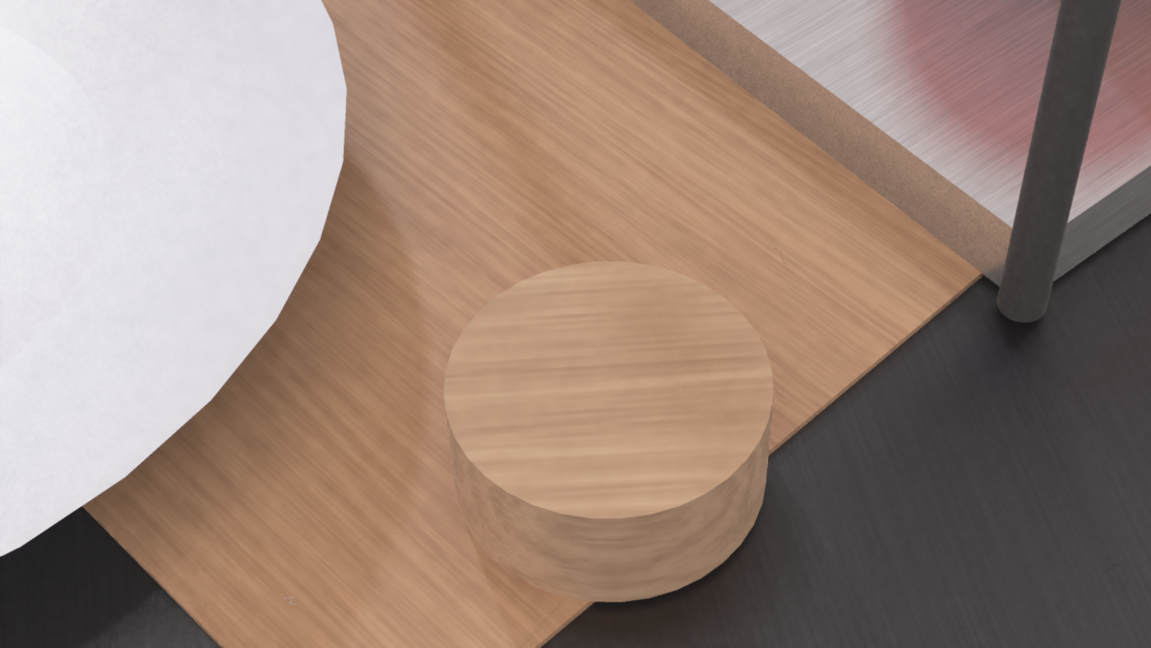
Question: Distance of the cylinder at (609,429) from the lens? Tell me briefly.
Answer: Approximately 0.287 m.

Question: Which of the point at (767,460) and the point at (696,104) is at the greater distance from the camera? Tell me briefly.
Answer: The more distant is the point at (696,104).

Question: Depth check: which is nearer the camera, the point at (109,127) or the point at (571,479)? Tell me briefly.
Answer: The closer one is the point at (571,479).

Question: Determine the distance from the point at (1028,280) to the cylinder at (609,429). Tell me briefly.
Answer: Roughly 0.079 m in a straight line.

Question: Q: distance between the point at (109,127) and the point at (696,104)? Tell me briefly.
Answer: Roughly 0.108 m.

